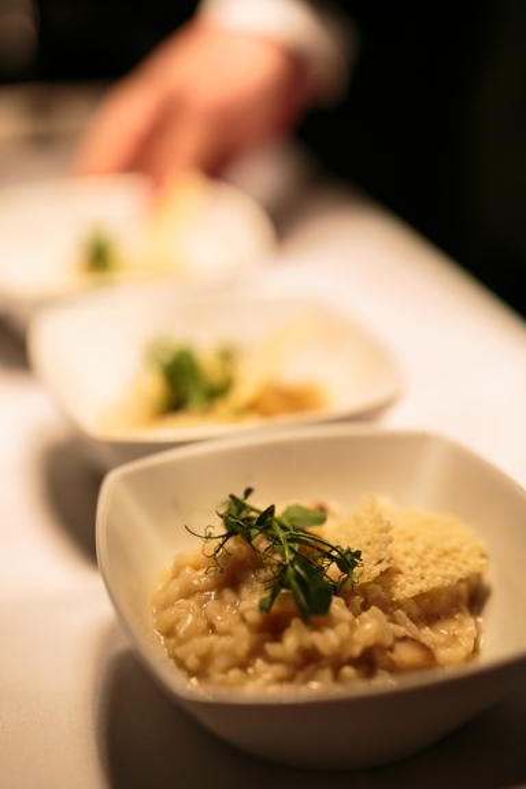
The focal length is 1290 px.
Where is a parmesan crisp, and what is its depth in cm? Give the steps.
Location: (408, 547)
Edge pixels: (325, 529), (486, 566)
Apparent size = sqrt((486 - 325)^2 + (566 - 529)^2) = 165 px
True size: about 5.5 cm
Depth = focal length * true size / apparent size = 1290 * 5.5 / 165 = 43.0 cm
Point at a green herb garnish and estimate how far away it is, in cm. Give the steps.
Location: (288, 552)
Edge pixels: (218, 512), (352, 586)
Apparent size = sqrt((352 - 218)^2 + (586 - 512)^2) = 153 px
True size: about 4.9 cm
Depth = focal length * true size / apparent size = 1290 * 4.9 / 153 = 41.3 cm
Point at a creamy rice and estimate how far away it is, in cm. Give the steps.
Location: (317, 644)
Edge pixels: (155, 619), (478, 633)
Apparent size = sqrt((478 - 155)^2 + (633 - 619)^2) = 323 px
True size: about 10.1 cm
Depth = focal length * true size / apparent size = 1290 * 10.1 / 323 = 40.3 cm
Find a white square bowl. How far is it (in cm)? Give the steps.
Location: (197, 318)
Edge pixels: (30, 356), (386, 351)
Apparent size = sqrt((386 - 30)^2 + (356 - 351)^2) = 356 px
True size: about 17.4 cm
Depth = focal length * true size / apparent size = 1290 * 17.4 / 356 = 63.1 cm
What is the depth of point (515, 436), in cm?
58.4
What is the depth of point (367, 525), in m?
0.425
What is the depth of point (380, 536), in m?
0.417
